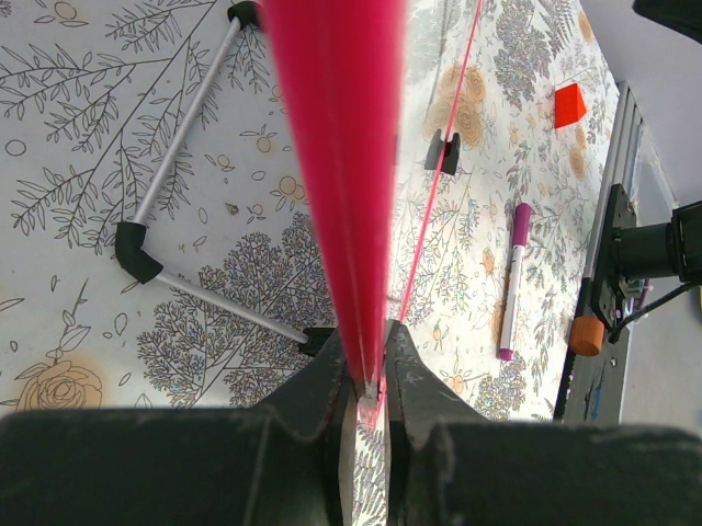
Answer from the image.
Euclidean distance pixel (545,70) to pixel (100,254) (centimetres): 49
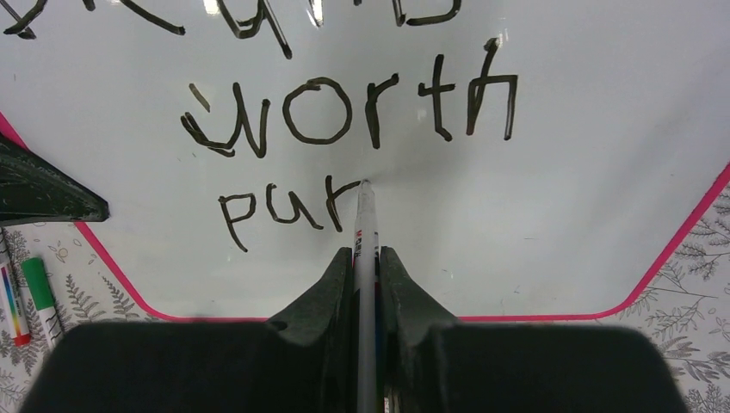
Euclidean distance pixel (480,363) to pixel (281,253) (centimetres): 21
